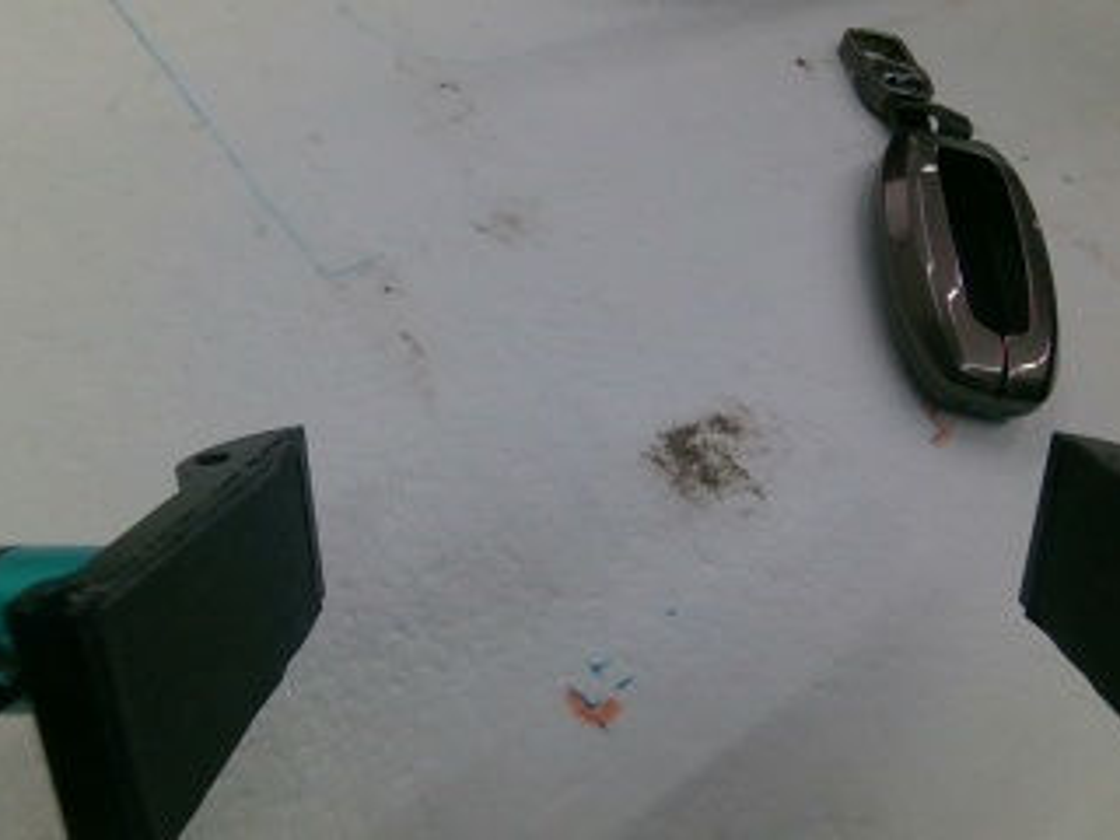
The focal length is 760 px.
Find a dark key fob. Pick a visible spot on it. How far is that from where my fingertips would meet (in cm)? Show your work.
Where the fingertips would meet: pixel (660, 470), depth: about 11.4 cm
Dark key fob: pixel (974, 309), depth: about 16.9 cm
Forward = object depth - fingertip depth = 16.9 - 11.4 = 5.5 cm
Right of the fingertips: about 7.5 cm
Down from the fingertips: about -3.2 cm
Distance = sqrt(forward^2 + right^2 + down^2) = sqrt(5.5^2 + 7.5^2 + (-3.2)^2) = 9.8 cm
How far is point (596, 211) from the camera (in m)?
0.189
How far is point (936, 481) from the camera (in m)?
0.160
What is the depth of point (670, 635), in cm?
13.2
